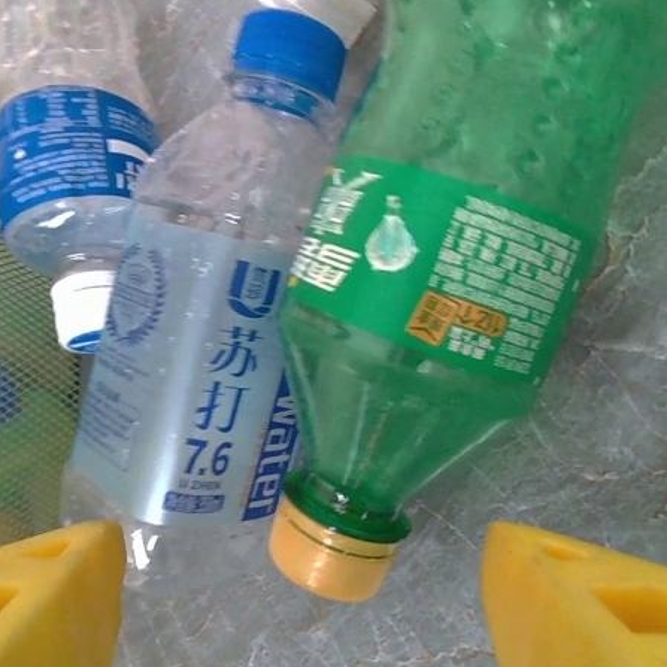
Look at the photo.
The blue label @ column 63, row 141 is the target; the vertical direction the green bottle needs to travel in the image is up.
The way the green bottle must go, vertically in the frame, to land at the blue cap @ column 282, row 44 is up.
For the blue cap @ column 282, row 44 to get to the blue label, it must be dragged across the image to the left.
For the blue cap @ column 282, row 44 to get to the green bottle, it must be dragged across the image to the right.
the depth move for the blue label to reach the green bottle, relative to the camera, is closer
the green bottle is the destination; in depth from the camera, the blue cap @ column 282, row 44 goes closer
